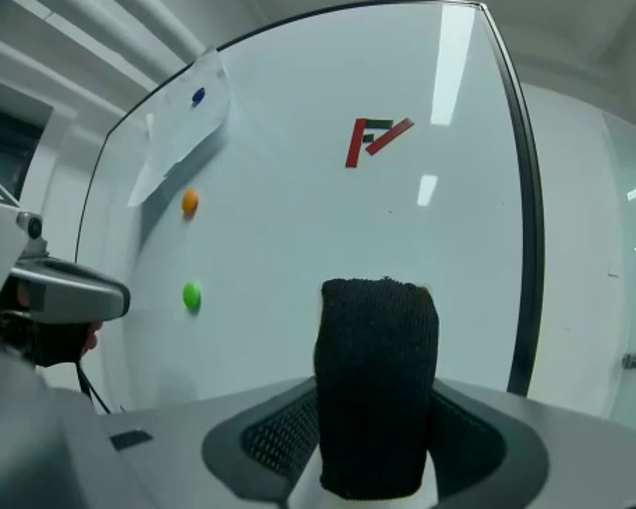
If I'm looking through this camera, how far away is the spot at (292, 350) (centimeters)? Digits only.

18.2

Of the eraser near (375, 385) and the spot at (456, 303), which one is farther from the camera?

spot at (456, 303)

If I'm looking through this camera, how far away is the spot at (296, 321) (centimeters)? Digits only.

18.4

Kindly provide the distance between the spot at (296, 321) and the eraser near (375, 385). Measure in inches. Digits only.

4.7

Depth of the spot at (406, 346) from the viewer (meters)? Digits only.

0.071

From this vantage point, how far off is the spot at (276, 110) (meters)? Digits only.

0.239

